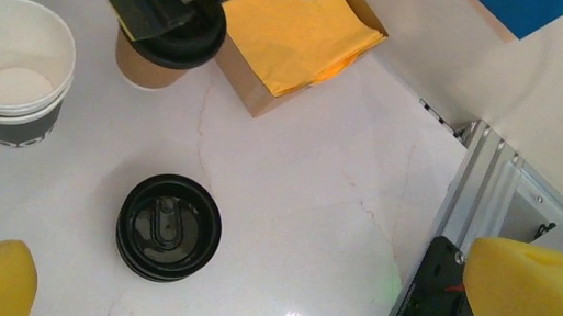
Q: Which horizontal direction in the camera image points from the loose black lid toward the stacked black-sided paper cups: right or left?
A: left
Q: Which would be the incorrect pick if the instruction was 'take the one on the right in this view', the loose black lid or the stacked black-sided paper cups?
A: the stacked black-sided paper cups
